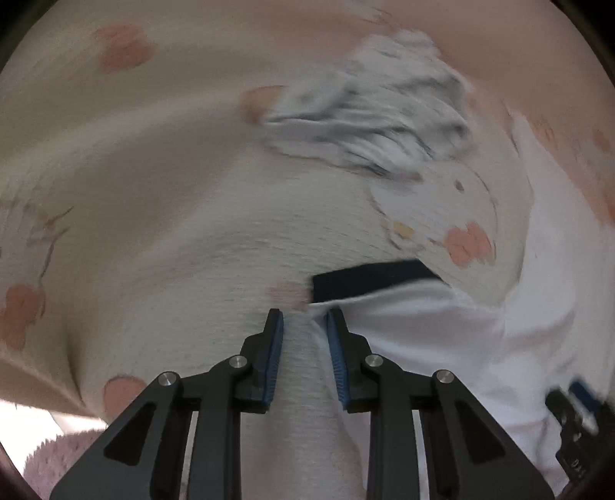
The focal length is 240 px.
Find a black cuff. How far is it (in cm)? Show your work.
Pixel: (368, 280)
Endpoints: (371, 263), (377, 292)
Span in pixels = √((377 − 371)² + (292 − 263)²) = 30 px
True span ≈ 1.7 cm
Distance = focal length × true span / span in pixels = 240 × 1.7 / 30 = 13.6 cm
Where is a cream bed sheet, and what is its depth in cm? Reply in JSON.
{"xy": [153, 192], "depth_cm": 14.7}
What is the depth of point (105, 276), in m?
0.130
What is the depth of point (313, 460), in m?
0.097
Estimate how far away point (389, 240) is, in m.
0.141
